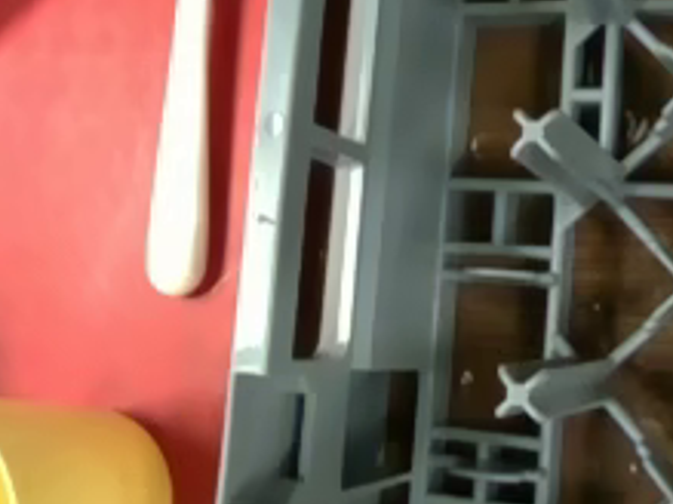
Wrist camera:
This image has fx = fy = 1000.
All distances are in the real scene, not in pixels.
The direct distance between the point at (x=256, y=41) and the point at (x=394, y=354) works out to 12.9 centimeters.
As far as I can tell, the point at (x=81, y=290) is 36.2 centimeters from the camera.
The estimated depth of the point at (x=440, y=287) from the camera is 28.9 centimeters.
Out of the point at (x=394, y=354) and the point at (x=176, y=72), the one further from the camera is the point at (x=176, y=72).
The distance of the point at (x=81, y=290) from the point at (x=576, y=210) is about 18.0 centimeters.
The depth of the point at (x=256, y=41) minus the depth of the point at (x=576, y=210) comes out to 6.0 centimeters.
Between the point at (x=440, y=287) and the point at (x=176, y=72), the distance is 12.2 centimeters.
The scene depth at the point at (x=490, y=299) is 29.1 centimeters.
